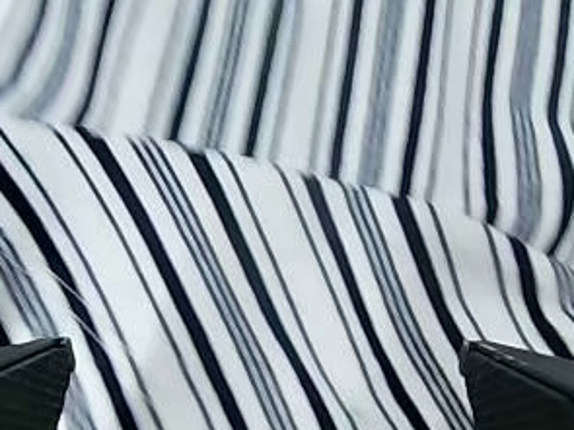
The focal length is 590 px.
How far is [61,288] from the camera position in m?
0.125

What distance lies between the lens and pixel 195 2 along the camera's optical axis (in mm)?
152

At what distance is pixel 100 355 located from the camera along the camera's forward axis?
121mm

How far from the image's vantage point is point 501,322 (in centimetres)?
13.5

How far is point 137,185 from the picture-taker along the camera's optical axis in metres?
0.134

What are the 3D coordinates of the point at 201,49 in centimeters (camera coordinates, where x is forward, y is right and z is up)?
(14.8, -2.0, 3.8)

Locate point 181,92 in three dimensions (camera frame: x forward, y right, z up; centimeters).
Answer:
(14.3, -2.4, 2.7)

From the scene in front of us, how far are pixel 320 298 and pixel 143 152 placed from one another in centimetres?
5.1

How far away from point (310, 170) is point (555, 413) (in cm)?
8.6

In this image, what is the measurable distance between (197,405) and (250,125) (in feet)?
0.215

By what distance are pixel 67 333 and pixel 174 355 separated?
0.023 metres

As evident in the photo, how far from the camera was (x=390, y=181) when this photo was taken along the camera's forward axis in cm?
14.3

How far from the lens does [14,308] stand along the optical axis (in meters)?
0.123

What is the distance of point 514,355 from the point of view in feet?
0.279

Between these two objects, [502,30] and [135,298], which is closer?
[135,298]

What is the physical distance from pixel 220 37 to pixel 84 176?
47 millimetres

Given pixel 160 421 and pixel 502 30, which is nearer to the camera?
pixel 160 421

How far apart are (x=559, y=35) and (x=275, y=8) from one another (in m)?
0.074

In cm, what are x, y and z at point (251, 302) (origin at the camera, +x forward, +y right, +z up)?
(12.9, -0.8, -1.9)

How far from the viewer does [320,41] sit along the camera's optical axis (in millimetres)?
154
